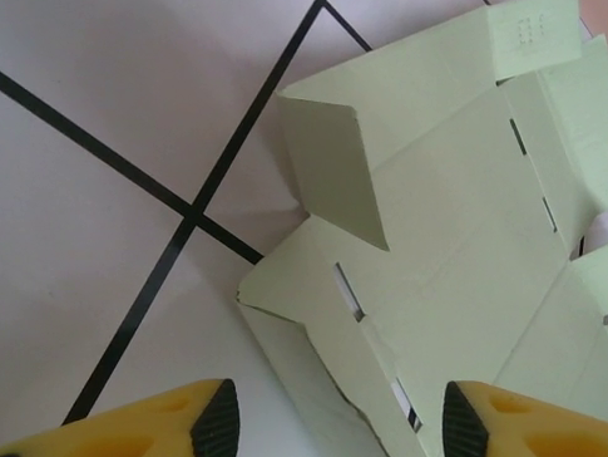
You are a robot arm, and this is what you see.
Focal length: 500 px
> Need to know the nearer one: the surface at (327,187) or the blank seen at (436,258).
the surface at (327,187)
> Say how far the blank seen at (436,258) is from the surface at (125,167).
~4.7 in
> the depth at the surface at (168,357)?
~4.9 in
